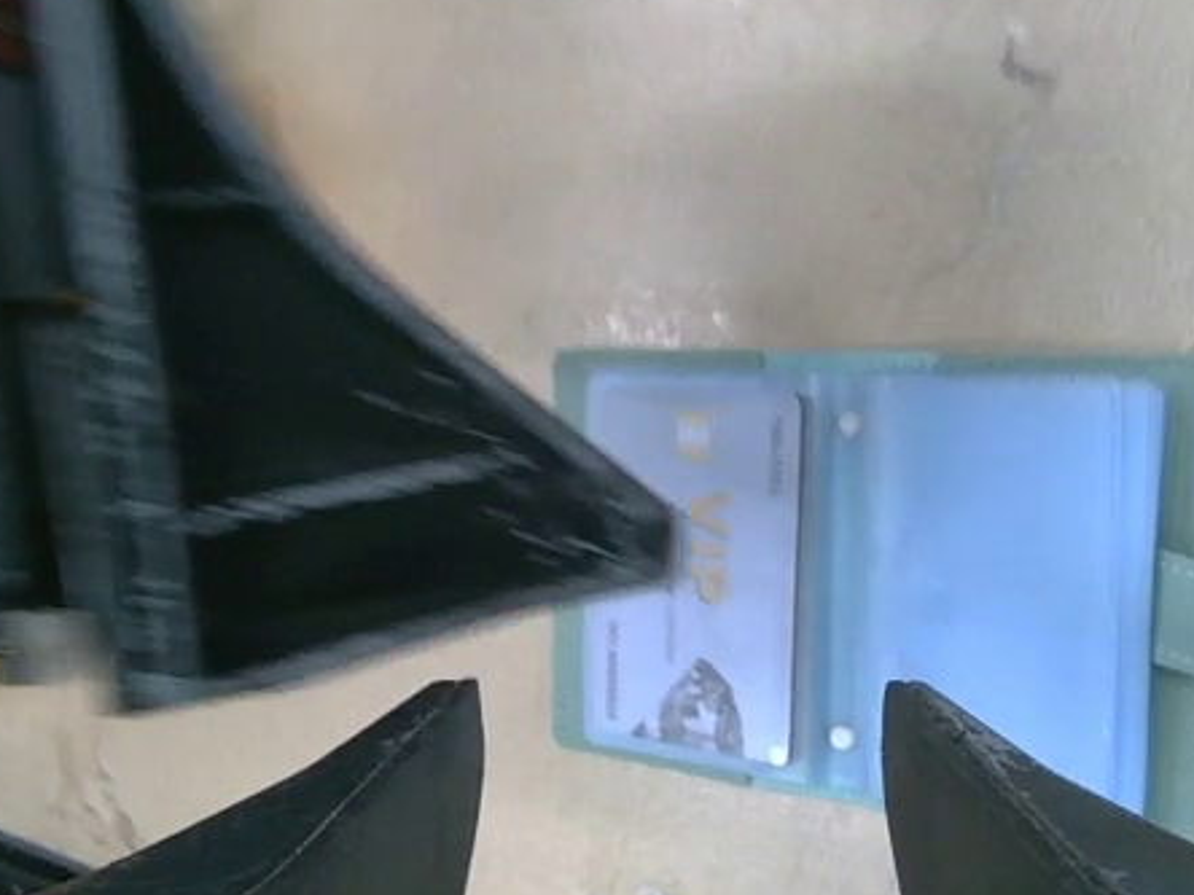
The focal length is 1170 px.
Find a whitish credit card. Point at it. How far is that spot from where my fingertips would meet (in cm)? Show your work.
Where the fingertips would meet: at (676, 720), depth ≈ 14.8 cm
Whitish credit card: at (689, 646), depth ≈ 28.2 cm
Forward = object depth − fingertip depth = 28.2 − 14.8 = 13.4 cm
Right of the fingertips ≈ 0.1 cm
Down from the fingertips ≈ 0.6 cm
Distance = √(forward² + right² + down²) = √(13.4² + 0.1² + 0.6²) = 13.4 cm
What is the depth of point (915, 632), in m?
0.253
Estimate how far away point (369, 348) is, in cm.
16.1
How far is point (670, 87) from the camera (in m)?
0.279
